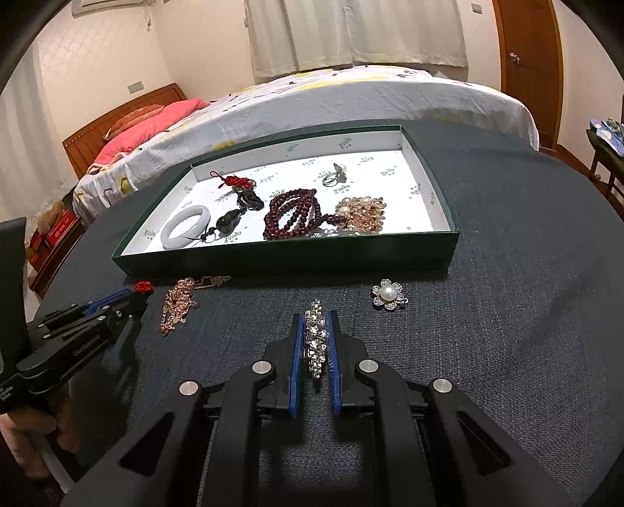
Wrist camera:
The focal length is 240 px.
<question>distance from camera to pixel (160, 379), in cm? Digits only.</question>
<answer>13</answer>
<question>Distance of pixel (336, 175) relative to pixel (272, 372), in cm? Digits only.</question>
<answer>23</answer>
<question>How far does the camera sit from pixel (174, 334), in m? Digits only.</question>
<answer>0.16</answer>
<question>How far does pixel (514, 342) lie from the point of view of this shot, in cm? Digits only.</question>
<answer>10</answer>
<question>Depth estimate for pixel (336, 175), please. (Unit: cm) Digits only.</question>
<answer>25</answer>
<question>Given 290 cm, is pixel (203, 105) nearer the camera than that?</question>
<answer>Yes.</answer>
